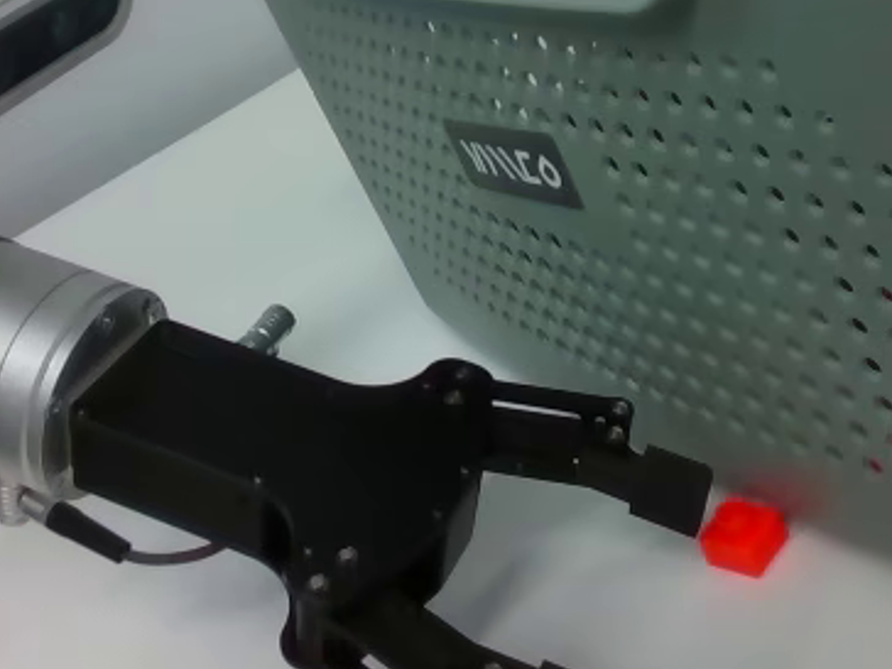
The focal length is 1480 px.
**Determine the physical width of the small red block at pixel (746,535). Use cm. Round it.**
2 centimetres.

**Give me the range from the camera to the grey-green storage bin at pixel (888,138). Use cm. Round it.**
27 centimetres.

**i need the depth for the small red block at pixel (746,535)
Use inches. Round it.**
15 inches.

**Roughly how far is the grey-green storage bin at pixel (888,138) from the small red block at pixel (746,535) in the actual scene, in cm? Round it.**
15 centimetres.

